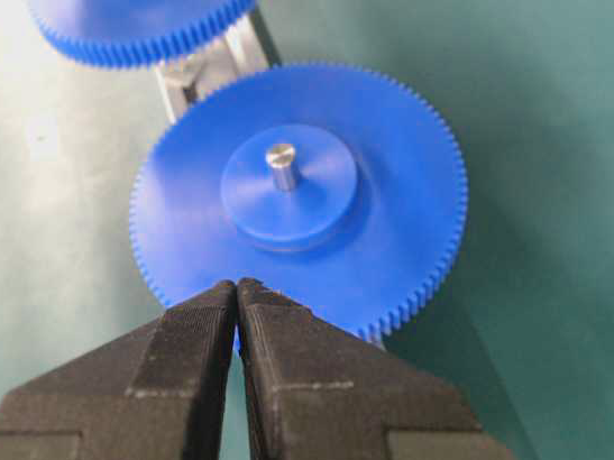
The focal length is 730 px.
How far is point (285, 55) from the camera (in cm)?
42.1
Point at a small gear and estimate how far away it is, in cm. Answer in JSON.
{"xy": [313, 180], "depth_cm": 30.8}
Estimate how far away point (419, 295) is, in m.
0.289
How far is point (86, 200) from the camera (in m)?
0.405
